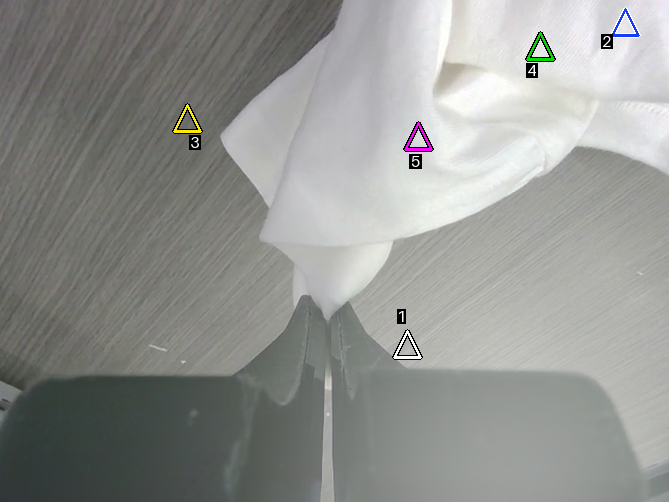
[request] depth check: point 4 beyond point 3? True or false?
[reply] false
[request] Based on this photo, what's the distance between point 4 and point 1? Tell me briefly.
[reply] Approximately 17.2 cm.
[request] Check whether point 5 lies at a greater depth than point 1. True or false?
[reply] false
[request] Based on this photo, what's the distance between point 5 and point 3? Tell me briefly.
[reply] approx 10.9 cm
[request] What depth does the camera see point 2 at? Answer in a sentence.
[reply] I'd say 11.4 cm.
